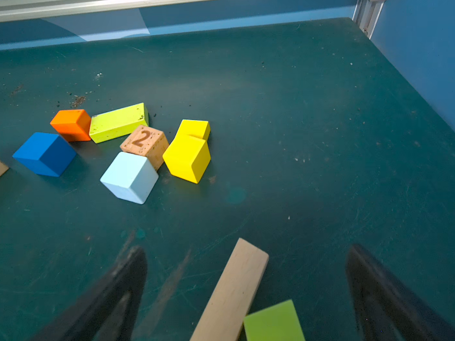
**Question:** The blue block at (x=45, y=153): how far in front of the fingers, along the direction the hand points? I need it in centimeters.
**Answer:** 11.6

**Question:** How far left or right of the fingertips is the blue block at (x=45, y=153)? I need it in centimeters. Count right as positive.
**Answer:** -18.8

